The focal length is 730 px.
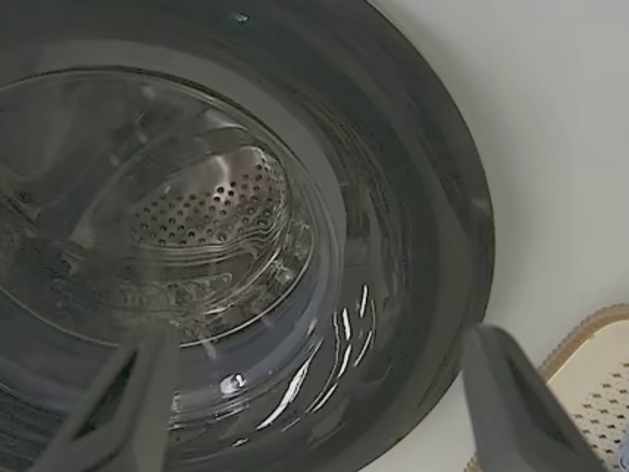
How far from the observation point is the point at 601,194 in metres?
0.489

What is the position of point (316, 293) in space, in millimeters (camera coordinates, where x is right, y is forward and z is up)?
(0, 526, -41)

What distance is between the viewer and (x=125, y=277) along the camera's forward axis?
54.0cm

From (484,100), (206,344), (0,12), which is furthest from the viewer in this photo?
(206,344)

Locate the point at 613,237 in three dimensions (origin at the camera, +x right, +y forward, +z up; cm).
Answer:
(20.5, 50.9, -0.1)

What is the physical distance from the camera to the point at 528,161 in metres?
0.469

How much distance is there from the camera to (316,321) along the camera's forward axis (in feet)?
1.722

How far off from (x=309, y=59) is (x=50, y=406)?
33.7 centimetres

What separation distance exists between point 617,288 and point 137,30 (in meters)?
0.381

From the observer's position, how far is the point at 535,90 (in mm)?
442

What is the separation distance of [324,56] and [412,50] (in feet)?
0.148

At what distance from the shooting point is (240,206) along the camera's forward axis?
1.689ft

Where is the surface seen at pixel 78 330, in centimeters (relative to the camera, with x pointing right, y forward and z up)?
(-18.3, 55.7, -7.2)

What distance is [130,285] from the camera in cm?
54.5

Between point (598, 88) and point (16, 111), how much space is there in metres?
0.353

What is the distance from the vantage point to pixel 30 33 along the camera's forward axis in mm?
365

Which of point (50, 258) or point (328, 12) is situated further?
point (50, 258)

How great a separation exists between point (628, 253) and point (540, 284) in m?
0.065

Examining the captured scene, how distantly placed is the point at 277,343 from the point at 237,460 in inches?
3.67

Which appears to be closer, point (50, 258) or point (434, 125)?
point (434, 125)

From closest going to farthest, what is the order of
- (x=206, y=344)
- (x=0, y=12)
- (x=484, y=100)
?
(x=0, y=12) → (x=484, y=100) → (x=206, y=344)

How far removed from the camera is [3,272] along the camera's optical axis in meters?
0.517
